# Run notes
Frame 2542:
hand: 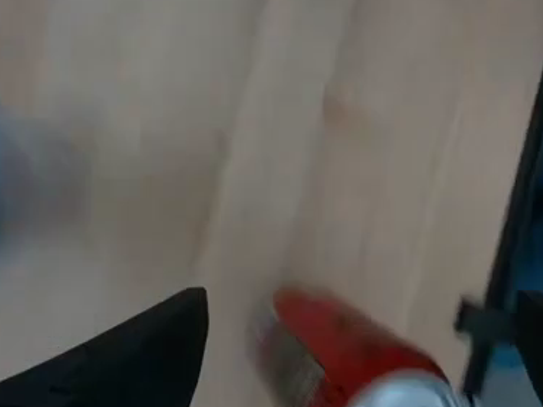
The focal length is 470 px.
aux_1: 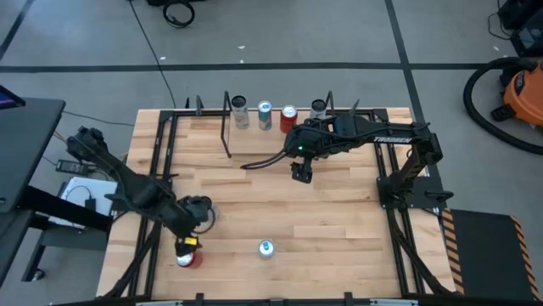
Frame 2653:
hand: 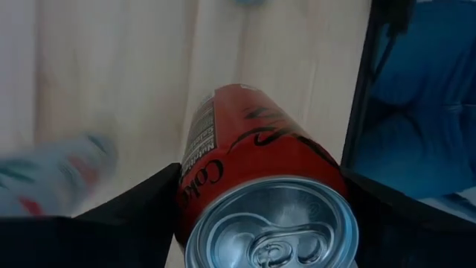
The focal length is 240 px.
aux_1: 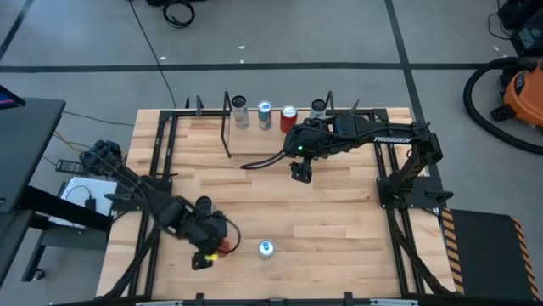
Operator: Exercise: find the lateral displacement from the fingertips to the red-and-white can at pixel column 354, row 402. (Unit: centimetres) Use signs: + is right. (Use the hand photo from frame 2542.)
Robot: -0.1
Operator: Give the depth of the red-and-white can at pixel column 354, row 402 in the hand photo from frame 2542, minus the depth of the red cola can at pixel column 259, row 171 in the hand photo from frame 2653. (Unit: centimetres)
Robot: 9.2
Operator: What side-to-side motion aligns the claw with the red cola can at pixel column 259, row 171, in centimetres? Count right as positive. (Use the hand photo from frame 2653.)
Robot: -0.4
